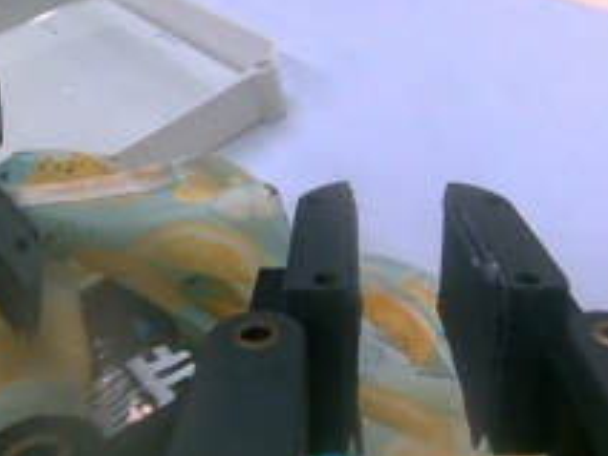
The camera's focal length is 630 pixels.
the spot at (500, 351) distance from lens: 8 centimeters
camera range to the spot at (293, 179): 35 centimeters
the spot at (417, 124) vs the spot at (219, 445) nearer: the spot at (219, 445)
